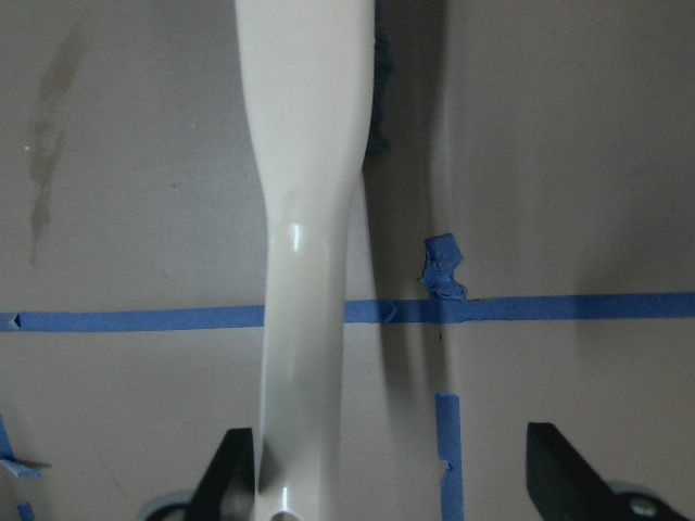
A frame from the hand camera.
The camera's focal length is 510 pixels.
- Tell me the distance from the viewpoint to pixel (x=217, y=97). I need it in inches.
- roughly 7.7 inches
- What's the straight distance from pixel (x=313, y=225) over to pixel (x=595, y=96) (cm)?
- roughly 10.9 centimetres
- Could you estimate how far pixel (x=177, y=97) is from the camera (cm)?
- roughly 19.9 centimetres
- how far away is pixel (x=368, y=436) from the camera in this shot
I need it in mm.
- roughly 228 millimetres
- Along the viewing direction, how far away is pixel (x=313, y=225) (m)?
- roughly 0.141 metres
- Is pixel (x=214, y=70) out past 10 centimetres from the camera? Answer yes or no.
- yes
